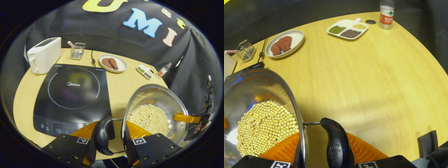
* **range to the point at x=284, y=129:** 16.9 centimeters
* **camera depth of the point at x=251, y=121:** 18.5 centimeters
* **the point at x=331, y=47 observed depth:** 42.6 centimeters
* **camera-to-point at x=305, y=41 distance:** 48.3 centimeters
